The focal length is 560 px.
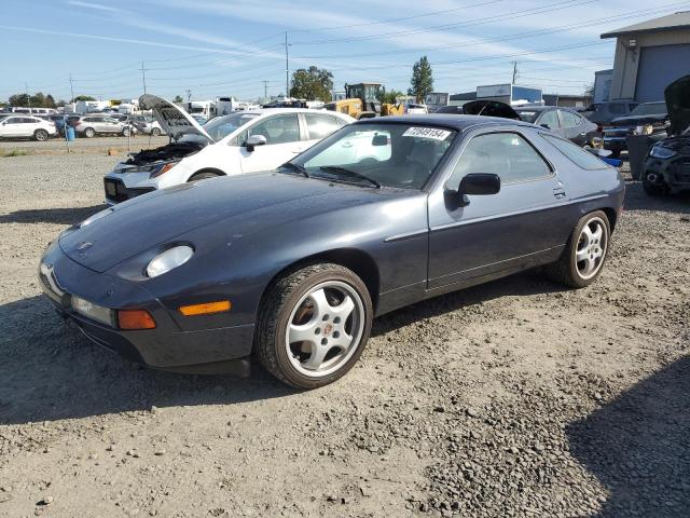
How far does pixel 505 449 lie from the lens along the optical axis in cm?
252

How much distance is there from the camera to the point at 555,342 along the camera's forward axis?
3.67 metres

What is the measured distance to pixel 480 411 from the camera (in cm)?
282

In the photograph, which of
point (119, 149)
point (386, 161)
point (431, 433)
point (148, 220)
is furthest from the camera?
point (119, 149)

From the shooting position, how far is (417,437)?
2609 millimetres

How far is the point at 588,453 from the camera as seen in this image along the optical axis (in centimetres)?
248

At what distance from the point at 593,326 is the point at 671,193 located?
22.0 ft

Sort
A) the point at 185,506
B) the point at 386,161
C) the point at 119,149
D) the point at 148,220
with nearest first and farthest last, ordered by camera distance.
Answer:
the point at 185,506, the point at 148,220, the point at 386,161, the point at 119,149

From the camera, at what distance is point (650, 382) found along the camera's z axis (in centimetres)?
314

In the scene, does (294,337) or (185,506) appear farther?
(294,337)

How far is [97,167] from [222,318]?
13849mm

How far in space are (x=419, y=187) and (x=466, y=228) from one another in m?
0.40

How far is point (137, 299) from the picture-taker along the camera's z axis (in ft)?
8.38

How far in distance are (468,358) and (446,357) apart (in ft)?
0.43

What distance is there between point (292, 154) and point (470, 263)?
14.5 ft

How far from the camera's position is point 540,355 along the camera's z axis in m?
3.48

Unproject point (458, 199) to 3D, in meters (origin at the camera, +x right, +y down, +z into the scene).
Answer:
(0.72, -0.38, 3.53)

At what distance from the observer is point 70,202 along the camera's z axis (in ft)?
29.3

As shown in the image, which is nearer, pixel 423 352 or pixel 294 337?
pixel 294 337

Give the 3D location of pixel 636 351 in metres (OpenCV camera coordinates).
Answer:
(1.85, 0.58, 3.53)

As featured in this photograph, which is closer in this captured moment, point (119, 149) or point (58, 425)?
point (58, 425)

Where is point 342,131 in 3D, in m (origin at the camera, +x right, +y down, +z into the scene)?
(-0.02, -1.04, 4.51)

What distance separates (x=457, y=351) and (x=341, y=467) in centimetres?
137
